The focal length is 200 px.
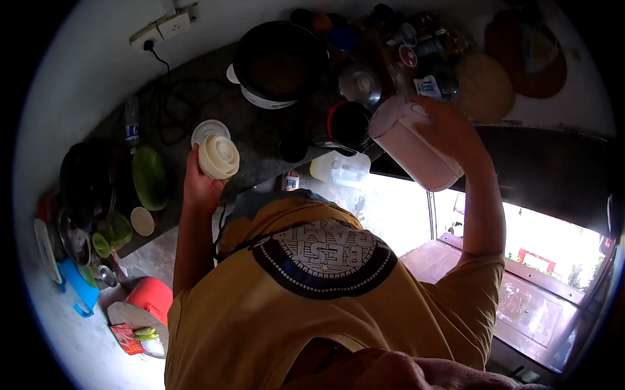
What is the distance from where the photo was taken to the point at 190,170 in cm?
30.8

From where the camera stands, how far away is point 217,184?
0.387m

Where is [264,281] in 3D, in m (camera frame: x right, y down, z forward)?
(-0.055, 0.098, 0.196)

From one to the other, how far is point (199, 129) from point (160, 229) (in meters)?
0.427

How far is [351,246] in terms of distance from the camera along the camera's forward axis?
0.816ft

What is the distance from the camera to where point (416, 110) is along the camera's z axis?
29.2 cm

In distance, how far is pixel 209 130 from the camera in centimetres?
62.9

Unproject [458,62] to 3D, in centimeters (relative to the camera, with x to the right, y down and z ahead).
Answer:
(88.5, -79.9, 80.8)

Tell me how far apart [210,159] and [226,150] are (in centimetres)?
4.7

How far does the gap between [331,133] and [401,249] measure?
1.751 m

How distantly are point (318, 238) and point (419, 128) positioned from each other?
9.94 inches

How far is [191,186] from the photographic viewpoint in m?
0.310

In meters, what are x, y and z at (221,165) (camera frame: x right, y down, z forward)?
(-0.164, -0.045, 0.321)

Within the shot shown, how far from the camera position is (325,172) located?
3.665ft

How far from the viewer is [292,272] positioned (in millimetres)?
213

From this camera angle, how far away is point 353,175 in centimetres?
115.2

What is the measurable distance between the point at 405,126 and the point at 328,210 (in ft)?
0.737

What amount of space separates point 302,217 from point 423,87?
92.2 cm
